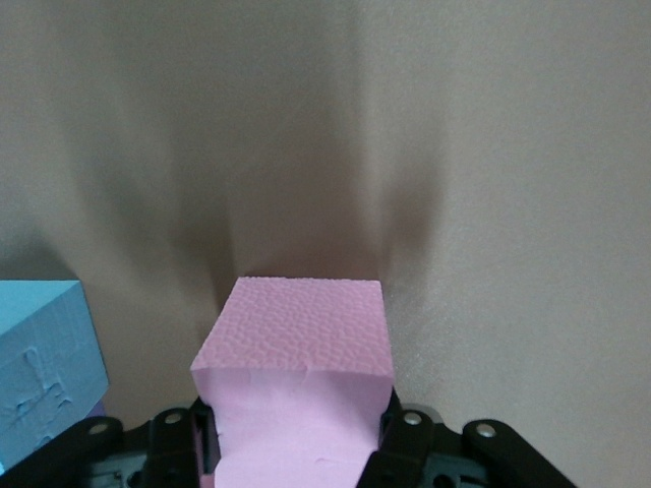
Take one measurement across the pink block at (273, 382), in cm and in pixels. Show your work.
Real size ~ 5.8 cm
Opposite edges: (195, 382), (392, 382)
Apparent size = 392 - 195 = 197 px
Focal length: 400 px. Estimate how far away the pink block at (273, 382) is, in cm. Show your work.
Distance from the camera = focal length * real size / apparent size = 400 * 5.8 / 197 = 11.8 cm
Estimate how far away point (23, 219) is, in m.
0.167
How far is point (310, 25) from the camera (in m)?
0.133
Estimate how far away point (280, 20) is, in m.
0.133
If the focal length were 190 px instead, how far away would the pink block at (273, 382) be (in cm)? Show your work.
Distance from the camera = focal length * real size / apparent size = 190 * 5.8 / 197 = 5.6 cm
